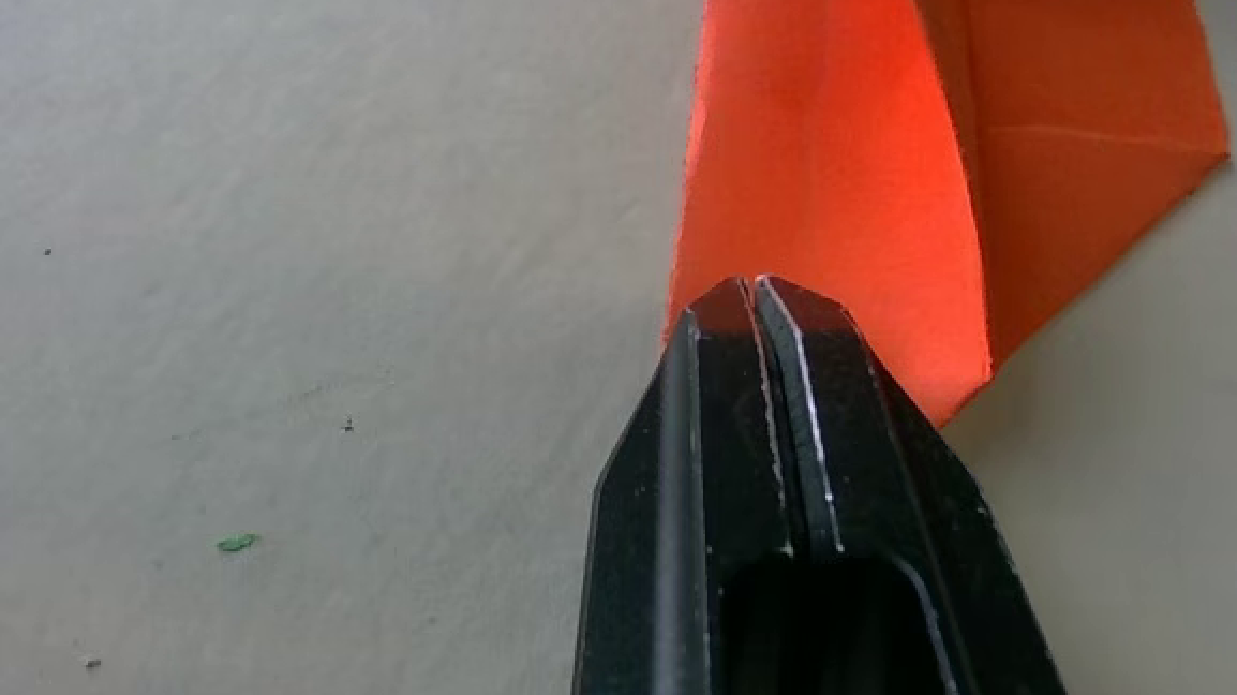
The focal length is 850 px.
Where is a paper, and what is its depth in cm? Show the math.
Pixel: (955, 82)
Edge pixels: (701, 55), (1222, 120)
Size in the image = √((1222 − 701)² + (120 − 55)²) = 525 px
True size ≈ 7.4 cm
Distance from the camera = focal length × true size / size in the image = 850 × 7.4 / 525 = 12.0 cm
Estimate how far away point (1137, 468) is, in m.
0.097
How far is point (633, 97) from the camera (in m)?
0.122
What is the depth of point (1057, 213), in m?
0.113
